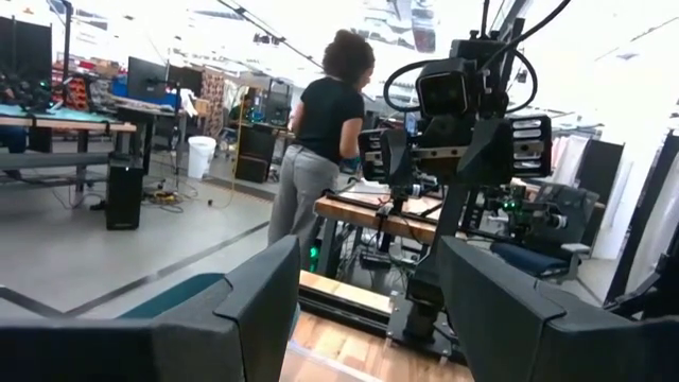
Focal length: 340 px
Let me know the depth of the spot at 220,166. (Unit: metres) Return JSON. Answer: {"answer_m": 5.48}
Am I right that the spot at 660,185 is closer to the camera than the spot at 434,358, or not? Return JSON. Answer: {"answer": false}
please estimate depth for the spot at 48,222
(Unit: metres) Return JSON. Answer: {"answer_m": 2.87}
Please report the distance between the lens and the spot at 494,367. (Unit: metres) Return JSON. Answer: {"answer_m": 0.08}
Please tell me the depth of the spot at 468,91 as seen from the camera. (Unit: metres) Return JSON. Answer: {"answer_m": 0.33}
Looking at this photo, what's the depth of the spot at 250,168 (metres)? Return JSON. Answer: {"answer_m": 5.39}
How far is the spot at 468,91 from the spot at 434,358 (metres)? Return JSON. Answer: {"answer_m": 0.52}
